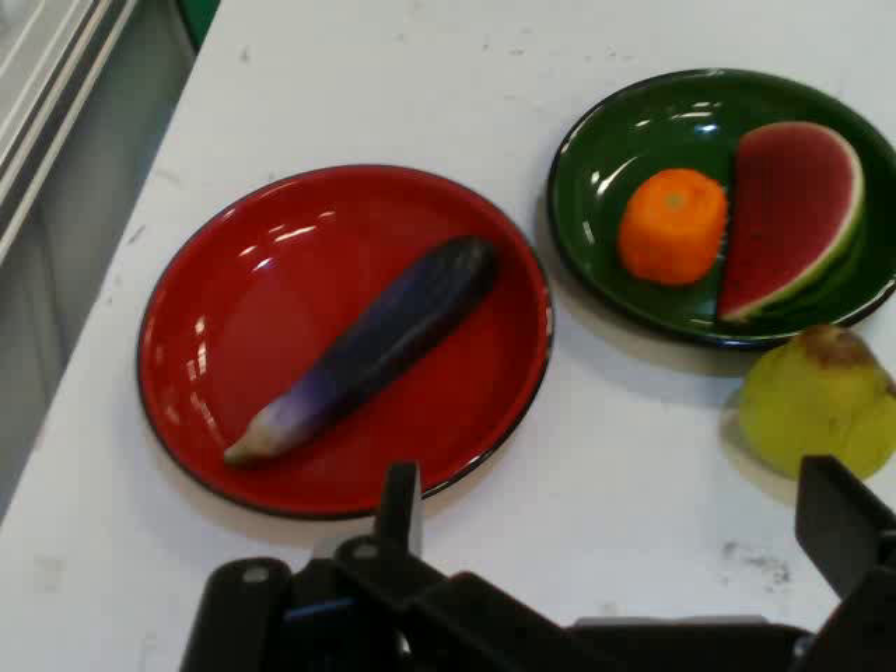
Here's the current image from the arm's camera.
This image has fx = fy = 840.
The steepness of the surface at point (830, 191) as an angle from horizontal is 36°.
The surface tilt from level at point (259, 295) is 2°.
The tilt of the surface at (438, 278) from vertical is 79°.
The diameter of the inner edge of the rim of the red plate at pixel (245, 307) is 229 mm.
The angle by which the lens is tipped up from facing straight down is 33°.
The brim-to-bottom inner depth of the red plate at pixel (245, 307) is 32 mm.
